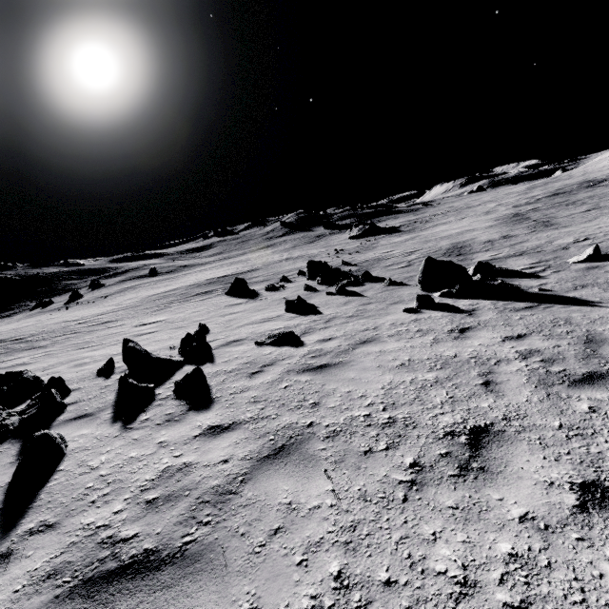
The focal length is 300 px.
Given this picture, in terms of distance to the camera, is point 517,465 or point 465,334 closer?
point 517,465

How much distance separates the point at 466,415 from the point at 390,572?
88.6 inches

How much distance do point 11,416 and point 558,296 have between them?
1291 cm

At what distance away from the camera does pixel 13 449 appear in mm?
4582

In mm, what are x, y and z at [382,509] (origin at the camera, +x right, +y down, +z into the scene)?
(674, 1781, 2645)

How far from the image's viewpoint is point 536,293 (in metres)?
9.15

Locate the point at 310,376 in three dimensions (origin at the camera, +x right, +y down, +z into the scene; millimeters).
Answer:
(115, 1341, 5684)

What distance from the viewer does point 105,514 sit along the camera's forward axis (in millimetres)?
3045

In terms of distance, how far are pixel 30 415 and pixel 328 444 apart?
5464mm

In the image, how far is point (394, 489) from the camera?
2836 millimetres

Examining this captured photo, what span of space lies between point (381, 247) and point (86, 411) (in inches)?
1126

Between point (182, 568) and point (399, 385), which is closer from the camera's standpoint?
point (182, 568)

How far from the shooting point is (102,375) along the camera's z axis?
26.0 ft

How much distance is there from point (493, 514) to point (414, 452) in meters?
0.90

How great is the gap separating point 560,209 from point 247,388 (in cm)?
3479

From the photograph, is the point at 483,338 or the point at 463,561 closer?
the point at 463,561

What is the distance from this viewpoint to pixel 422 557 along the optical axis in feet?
7.23

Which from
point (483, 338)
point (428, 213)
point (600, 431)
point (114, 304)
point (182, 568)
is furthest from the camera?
point (428, 213)

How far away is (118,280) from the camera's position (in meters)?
60.0

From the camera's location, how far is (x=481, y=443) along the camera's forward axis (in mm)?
3270

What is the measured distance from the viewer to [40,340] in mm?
17703

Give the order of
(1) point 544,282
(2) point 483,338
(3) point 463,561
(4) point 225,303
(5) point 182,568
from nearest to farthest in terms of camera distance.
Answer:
1. (3) point 463,561
2. (5) point 182,568
3. (2) point 483,338
4. (1) point 544,282
5. (4) point 225,303

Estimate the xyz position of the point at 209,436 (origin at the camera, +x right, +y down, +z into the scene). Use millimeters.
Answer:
(-1296, 1804, 4168)
